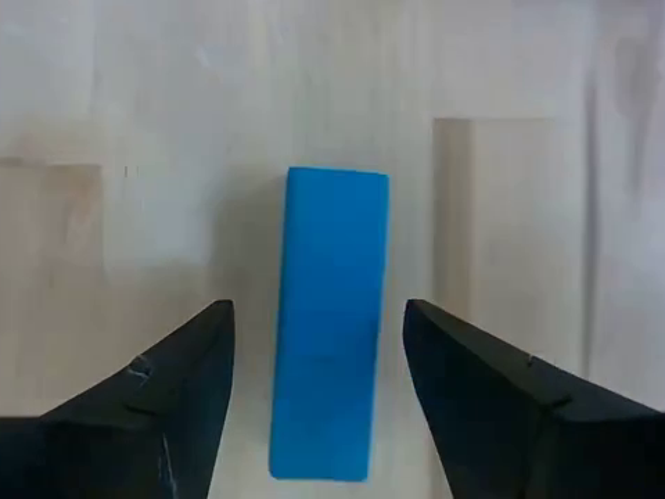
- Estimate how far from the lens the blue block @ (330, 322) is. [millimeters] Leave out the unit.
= 103
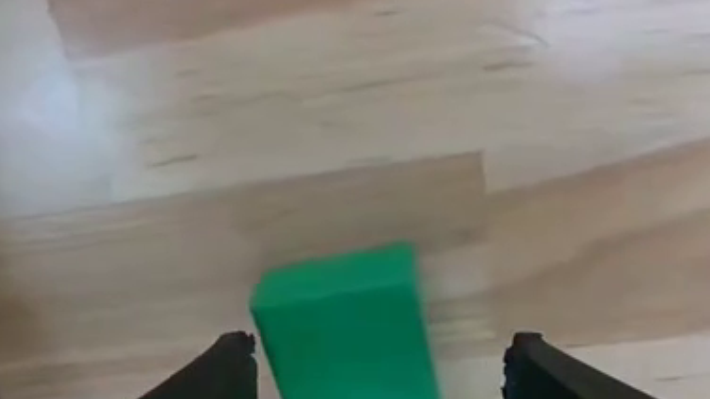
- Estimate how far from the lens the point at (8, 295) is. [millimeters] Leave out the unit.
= 125
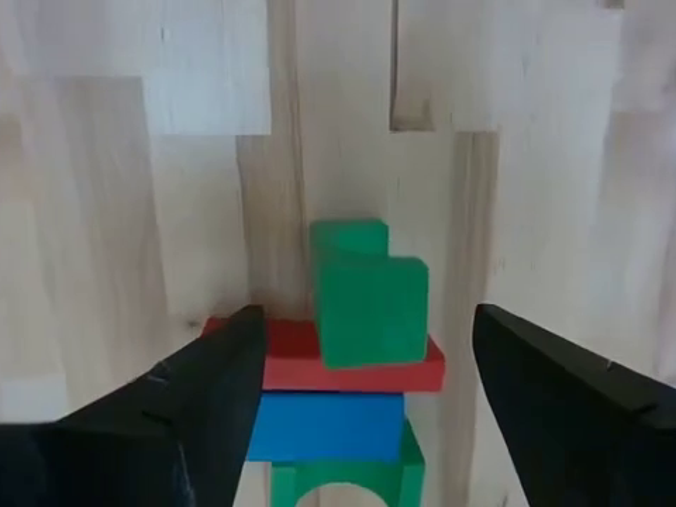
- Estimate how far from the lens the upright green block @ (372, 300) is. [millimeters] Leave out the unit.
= 125
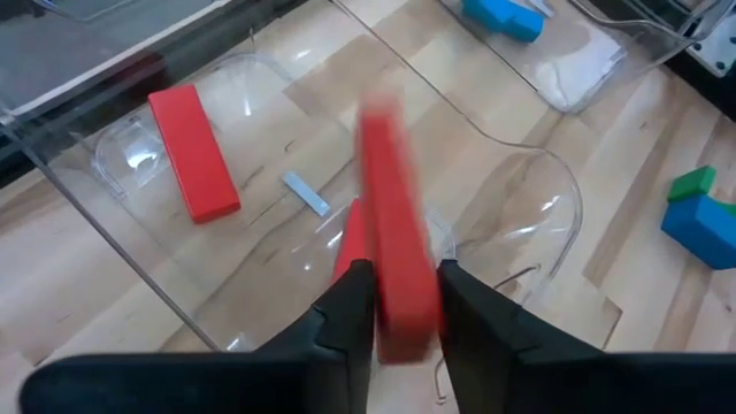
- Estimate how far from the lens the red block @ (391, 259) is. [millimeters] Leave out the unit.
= 99
